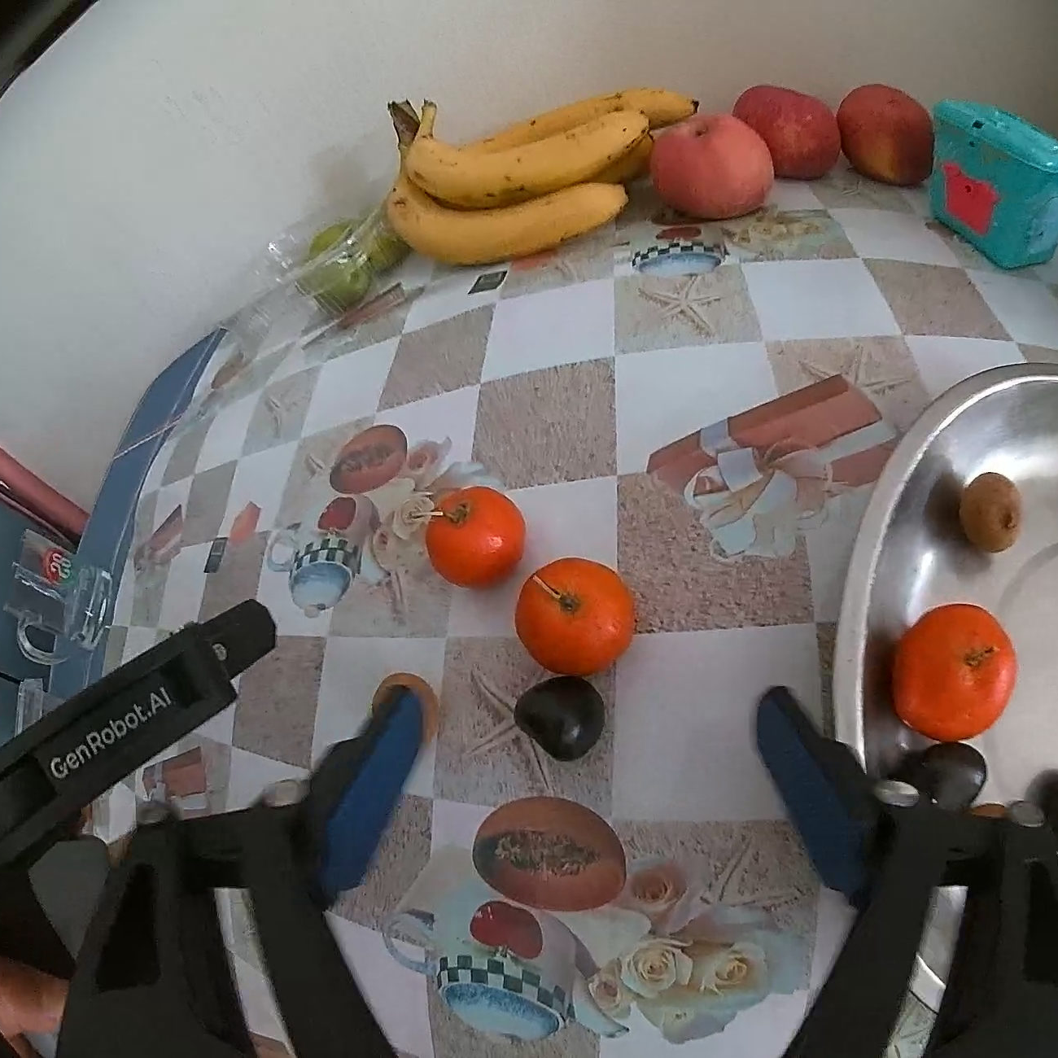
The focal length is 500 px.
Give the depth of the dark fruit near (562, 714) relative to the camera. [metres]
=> Roughly 0.141 m
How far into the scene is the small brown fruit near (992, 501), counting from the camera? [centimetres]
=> Roughly 11.9 cm
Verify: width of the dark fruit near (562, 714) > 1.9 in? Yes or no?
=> No
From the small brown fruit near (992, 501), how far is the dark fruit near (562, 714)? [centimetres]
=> Roughly 15.2 cm
